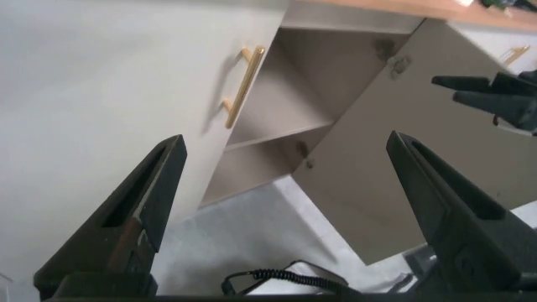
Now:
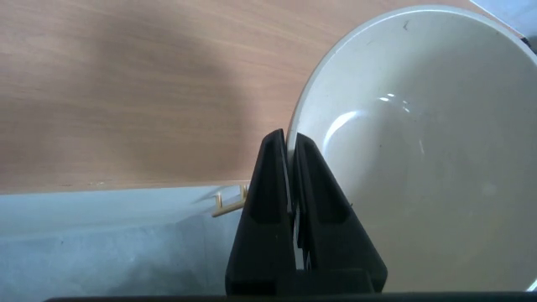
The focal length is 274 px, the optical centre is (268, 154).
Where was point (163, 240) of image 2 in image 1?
[190, 242]
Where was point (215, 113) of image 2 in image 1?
out of view
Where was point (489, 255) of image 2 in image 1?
out of view
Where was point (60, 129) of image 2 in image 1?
out of view
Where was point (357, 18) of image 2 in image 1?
out of view
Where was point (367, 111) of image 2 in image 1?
out of view
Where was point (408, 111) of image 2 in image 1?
out of view
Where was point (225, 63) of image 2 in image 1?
out of view
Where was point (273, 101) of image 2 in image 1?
out of view
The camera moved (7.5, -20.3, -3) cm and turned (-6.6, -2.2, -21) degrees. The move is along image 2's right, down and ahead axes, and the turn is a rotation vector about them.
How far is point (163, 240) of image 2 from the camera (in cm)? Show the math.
In image 1: (190, 242)
Lens distortion: small
Corrected for the turn = (190, 242) rotated by (6.6, 2.2, 21) degrees = (183, 178)
Disparity in y = 178 - 240 = -62 px
Pixels from centre = 178 - 154 = 24 px
Depth = (focal length · move down - pixels from centre · move ahead) / disparity = (274 · (-20.3) - 24 · (-3)) / (-62) = (-5562.2 - (-72)) / (-62) = -5490.2 / (-62) = 88.6 cm
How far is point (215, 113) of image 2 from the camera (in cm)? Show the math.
In image 1: out of view, so can't triangulate
Estimated depth ≈ 22.6 cm
